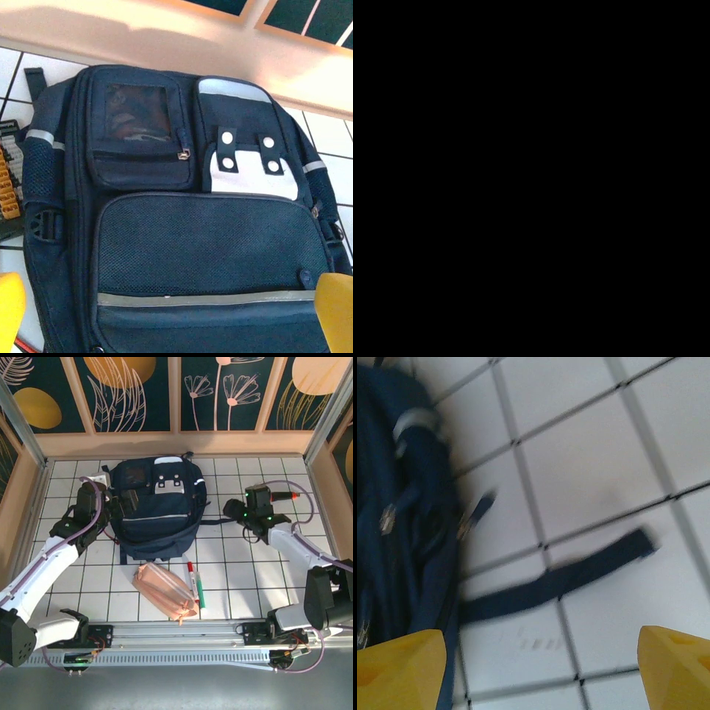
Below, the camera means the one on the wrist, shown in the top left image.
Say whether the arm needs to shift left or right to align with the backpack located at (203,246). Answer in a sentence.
It's right for the backpack located at (203,246).
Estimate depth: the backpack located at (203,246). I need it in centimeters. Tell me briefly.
About 28.3 centimetres.
